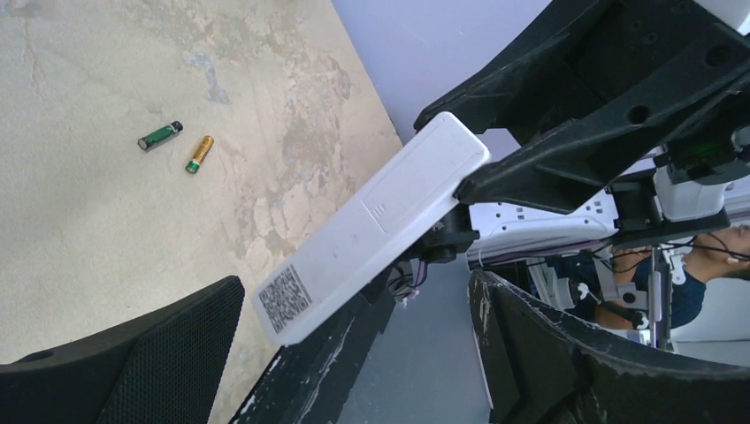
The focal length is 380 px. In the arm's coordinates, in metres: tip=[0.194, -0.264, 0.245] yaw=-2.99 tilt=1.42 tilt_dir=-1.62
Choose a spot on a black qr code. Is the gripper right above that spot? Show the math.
Black qr code: at (285, 298)
Going straight down, the gripper lands at: (104, 336)
Gap right in the picture ≈ 0.021 m
Gap up in the picture ≈ 0.007 m
Picture right, in the arm's axes = (cos(yaw), sin(yaw)) = (cos(-2.99), sin(-2.99)) = (-0.989, -0.151)
Picture up, in the arm's axes = (-sin(yaw), cos(yaw)) = (0.151, -0.989)
Move = gap right × picture right + gap up × picture up = 0.021 × (-0.989, -0.151) + 0.007 × (0.151, -0.989) = (-0.020, -0.010) m
Target = tip + move = (0.194, -0.264) + (-0.020, -0.010) = (0.174, -0.274) m
Length of the move = √((-0.020)² + (-0.010)²) = 0.022 m
Lined up (within 0.02 m)? 0.022 ≥ 0.02, so no
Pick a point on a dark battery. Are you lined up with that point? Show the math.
Dark battery: at (167, 132)
Going straight down, the gripper lands at: (104, 336)
Gap right in the picture ≈ -0.007 m (measured in the arm's xy plane; from this camera angle, the point appears right of the landing spot)
Gap up in the picture ≈ 0.176 m
Picture right, in the arm's axes = (cos(yaw), sin(yaw)) = (cos(-2.99), sin(-2.99)) = (-0.989, -0.151)
Picture up, in the arm's axes = (-sin(yaw), cos(yaw)) = (0.151, -0.989)
Move = gap right × picture right + gap up × picture up = -0.007 × (-0.989, -0.151) + 0.176 × (0.151, -0.989) = (0.033, -0.173) m
Target = tip + move = (0.194, -0.264) + (0.033, -0.173) = (0.227, -0.437) m
Length of the move = √(0.033² + (-0.173)²) = 0.176 m
Lined up (within 0.02 m)? 0.176 ≥ 0.02, so no
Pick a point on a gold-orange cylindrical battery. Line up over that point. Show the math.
Gold-orange cylindrical battery: at (194, 165)
Going straight down, the gripper lands at: (104, 336)
Gap right in the picture ≈ 0.024 m
Gap up in the picture ≈ 0.158 m
Picture right, in the arm's axes = (cos(yaw), sin(yaw)) = (cos(-2.99), sin(-2.99)) = (-0.989, -0.151)
Picture up, in the arm's axes = (-sin(yaw), cos(yaw)) = (0.151, -0.989)
Move = gap right × picture right + gap up × picture up = 0.024 × (-0.989, -0.151) + 0.158 × (0.151, -0.989) = (0.000, -0.160) m
Target = tip + move = (0.194, -0.264) + (0.000, -0.160) = (0.194, -0.424) m
Length of the move = √(0.000² + (-0.160)²) = 0.160 m
Lined up to begin with (within 0.02 m)? 0.160 ≥ 0.02, so no
